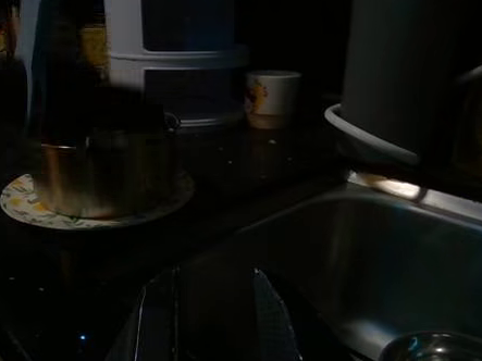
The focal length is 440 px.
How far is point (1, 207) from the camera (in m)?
0.41
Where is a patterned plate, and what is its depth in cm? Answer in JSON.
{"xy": [20, 203], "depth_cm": 41.8}
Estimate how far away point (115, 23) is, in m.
0.66
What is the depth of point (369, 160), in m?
0.54
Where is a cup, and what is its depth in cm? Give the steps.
Position in the image: (271, 89)
Edge pixels: (245, 100), (294, 100)
Size in pixels = 294 - 245 = 49 px
Physical size ≈ 7.7 cm
Depth = focal length * physical size / size in pixels = 440 * 7.7 / 49 = 69.1 cm
